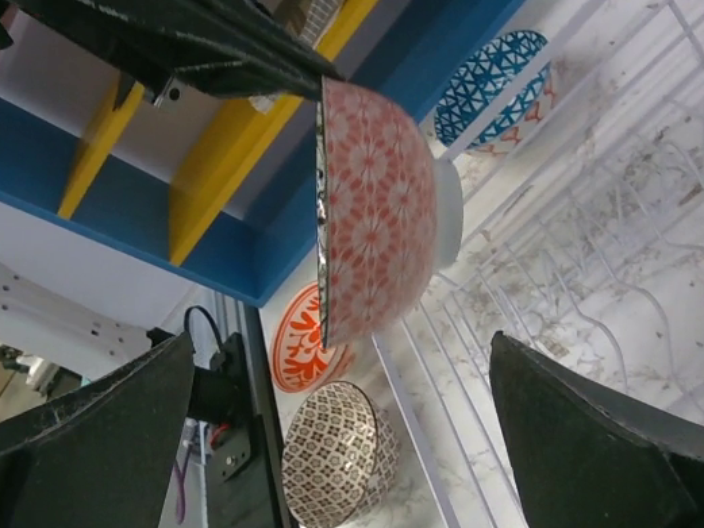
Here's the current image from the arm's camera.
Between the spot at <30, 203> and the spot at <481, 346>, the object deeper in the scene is the spot at <30, 203>.
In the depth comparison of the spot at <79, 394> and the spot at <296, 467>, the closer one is the spot at <79, 394>.
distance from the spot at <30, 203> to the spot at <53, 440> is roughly five hundred sixty-five millimetres
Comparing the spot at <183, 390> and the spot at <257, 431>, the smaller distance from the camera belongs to the spot at <183, 390>.
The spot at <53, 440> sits seventy-eight millimetres from the camera.
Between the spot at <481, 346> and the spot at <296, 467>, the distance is one hundred ninety-two millimetres.
